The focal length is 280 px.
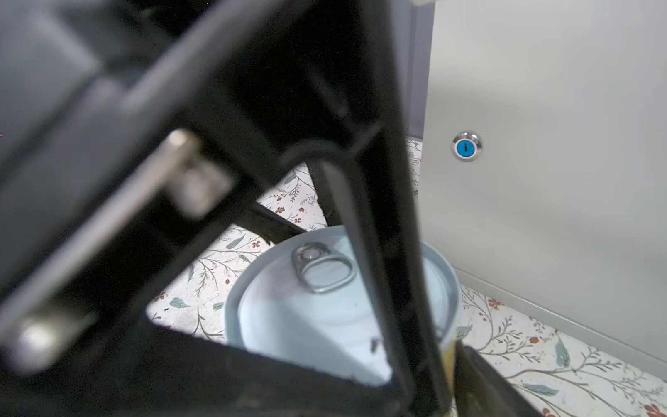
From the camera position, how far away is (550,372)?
270 mm

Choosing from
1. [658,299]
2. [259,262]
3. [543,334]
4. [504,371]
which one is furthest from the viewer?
[543,334]

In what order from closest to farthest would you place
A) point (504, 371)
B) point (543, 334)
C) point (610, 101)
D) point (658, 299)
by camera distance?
point (610, 101) → point (658, 299) → point (504, 371) → point (543, 334)

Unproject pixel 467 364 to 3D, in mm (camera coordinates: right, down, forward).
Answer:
(40, 43, 84)

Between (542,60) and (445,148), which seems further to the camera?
(445,148)

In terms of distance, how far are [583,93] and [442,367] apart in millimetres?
222

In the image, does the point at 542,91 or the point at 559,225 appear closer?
the point at 542,91

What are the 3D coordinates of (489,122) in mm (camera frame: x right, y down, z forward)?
(131, -68, 231)

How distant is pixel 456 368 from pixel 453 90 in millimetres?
214

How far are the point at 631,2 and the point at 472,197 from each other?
162 mm

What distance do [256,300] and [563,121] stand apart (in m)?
0.238

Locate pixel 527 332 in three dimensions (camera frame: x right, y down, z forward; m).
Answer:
(0.207, 0.124, 0.299)

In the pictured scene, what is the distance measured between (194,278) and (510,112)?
41.8cm

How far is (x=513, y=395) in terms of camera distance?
6.9cm

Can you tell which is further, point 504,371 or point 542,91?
point 504,371

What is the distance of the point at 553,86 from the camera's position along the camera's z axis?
0.633ft

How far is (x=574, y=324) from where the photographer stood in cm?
28.2

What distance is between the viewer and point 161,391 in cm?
3.8

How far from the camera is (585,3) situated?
16.3 centimetres

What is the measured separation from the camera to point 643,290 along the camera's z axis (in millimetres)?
228

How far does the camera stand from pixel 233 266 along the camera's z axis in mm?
410

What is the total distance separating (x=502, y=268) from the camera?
0.301 metres

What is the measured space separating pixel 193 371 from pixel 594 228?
0.296m
